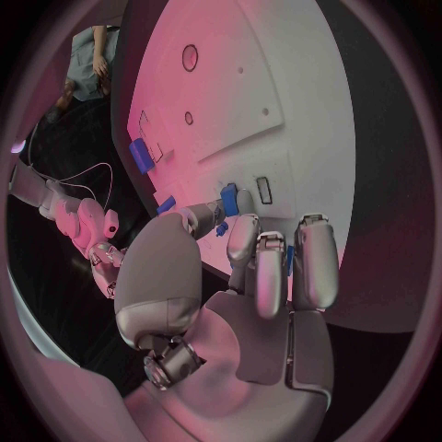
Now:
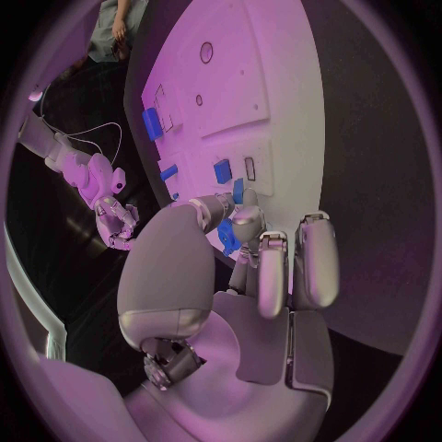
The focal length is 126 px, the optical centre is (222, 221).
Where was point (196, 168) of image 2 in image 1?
[196, 198]
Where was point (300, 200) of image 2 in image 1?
[328, 216]
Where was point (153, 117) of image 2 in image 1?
[141, 148]
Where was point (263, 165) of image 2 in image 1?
[282, 184]
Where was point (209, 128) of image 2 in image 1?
[206, 149]
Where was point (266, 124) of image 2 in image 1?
[281, 132]
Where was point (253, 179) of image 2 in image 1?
[269, 201]
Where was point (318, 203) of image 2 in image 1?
[350, 215]
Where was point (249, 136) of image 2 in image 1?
[258, 151]
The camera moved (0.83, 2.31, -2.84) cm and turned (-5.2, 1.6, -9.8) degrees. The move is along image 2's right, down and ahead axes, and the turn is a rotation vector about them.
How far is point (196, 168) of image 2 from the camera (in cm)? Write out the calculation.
In image 1: (196, 198)
Lens distortion: too large to triangulate
Depth: about 22.5 cm
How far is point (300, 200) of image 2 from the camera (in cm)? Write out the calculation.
In image 1: (328, 216)
Lens distortion: too large to triangulate
Depth: about 12.1 cm
